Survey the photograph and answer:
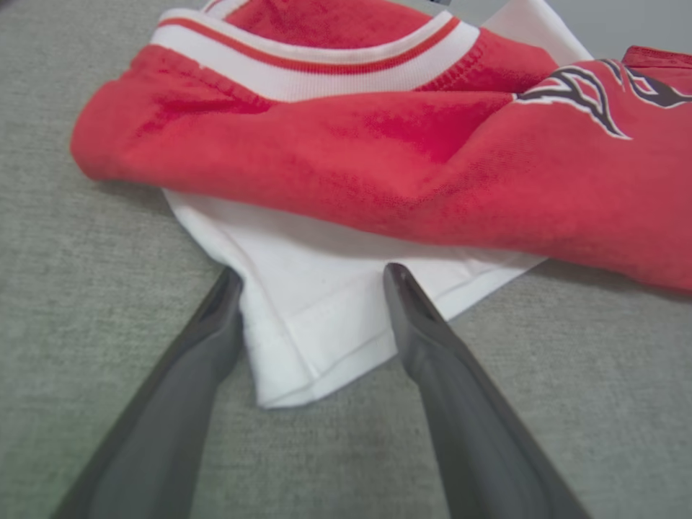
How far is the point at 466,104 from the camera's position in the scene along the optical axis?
0.429 feet

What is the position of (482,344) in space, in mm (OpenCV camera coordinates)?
(49, 31, 130)

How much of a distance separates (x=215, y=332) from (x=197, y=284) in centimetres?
3.6

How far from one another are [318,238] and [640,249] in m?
0.12

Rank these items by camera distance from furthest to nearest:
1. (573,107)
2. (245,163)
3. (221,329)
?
(573,107) > (245,163) > (221,329)

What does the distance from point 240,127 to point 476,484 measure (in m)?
0.11

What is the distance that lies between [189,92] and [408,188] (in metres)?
0.08

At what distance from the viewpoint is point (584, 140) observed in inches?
5.04

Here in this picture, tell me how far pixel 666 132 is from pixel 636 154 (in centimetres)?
2.5

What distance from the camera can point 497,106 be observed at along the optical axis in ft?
0.44

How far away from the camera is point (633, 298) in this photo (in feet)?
0.52

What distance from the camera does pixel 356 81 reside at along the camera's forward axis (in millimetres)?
131

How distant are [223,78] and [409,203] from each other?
3.04 inches

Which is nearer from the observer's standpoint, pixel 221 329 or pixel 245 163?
pixel 221 329

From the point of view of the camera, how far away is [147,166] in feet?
0.34

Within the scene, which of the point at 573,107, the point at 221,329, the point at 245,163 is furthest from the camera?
the point at 573,107

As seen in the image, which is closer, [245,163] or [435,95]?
[245,163]

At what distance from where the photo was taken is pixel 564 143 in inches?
4.92

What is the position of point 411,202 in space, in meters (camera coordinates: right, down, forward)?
(0.021, -0.018, 0.113)

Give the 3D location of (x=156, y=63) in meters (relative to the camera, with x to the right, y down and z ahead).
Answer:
(-0.063, -0.066, 0.111)

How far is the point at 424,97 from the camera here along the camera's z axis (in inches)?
5.06

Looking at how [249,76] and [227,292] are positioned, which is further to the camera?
[249,76]

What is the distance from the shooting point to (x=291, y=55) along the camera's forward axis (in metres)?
0.12
